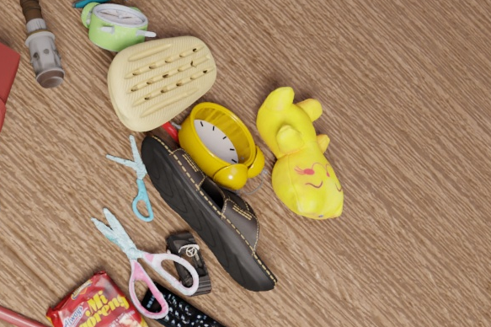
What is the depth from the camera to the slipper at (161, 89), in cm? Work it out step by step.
Edges: (107, 78), (216, 78)
Physical size parallel to the image plane ≈ 15.4 cm
Size in pixels = 216 - 107 = 109 px
Focal length ≈ 770 px
Distance from the camera = focal length × physical size / size in pixels = 770 × 15.4 / 109 = 108.8 cm
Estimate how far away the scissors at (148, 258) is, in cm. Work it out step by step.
Edges: (91, 219), (167, 314)
Physical size parallel to the image plane ≈ 16.1 cm
Size in pixels = √((167 - 91)² + (314 - 219)²) = 122 px
Distance from the camera = focal length × physical size / size in pixels = 770 × 16.1 / 122 = 101.6 cm
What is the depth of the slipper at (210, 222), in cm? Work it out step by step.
Edges: (147, 134), (276, 282)
Physical size parallel to the image plane ≈ 26.5 cm
Size in pixels = √((276 - 147)² + (282 - 134)²) = 196 px
Distance from the camera = focal length × physical size / size in pixels = 770 × 26.5 / 196 = 104.1 cm
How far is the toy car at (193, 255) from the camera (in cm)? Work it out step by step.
Edges: (177, 231), (202, 294)
Physical size parallel to the image plane ≈ 9.2 cm
Size in pixels = √((202 - 177)² + (294 - 231)²) = 68 px
Distance from the camera = focal length × physical size / size in pixels = 770 × 9.2 / 68 = 104.2 cm
